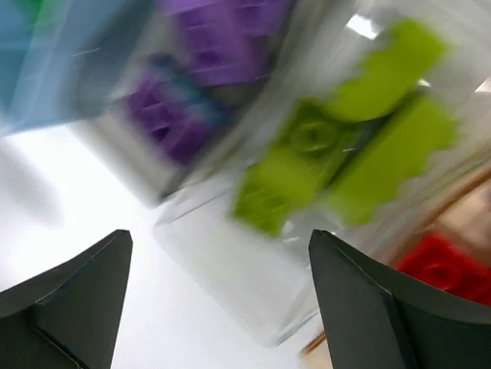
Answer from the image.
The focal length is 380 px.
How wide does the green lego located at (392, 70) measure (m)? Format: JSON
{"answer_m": 0.022}
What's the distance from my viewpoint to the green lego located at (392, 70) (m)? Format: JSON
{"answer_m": 0.151}
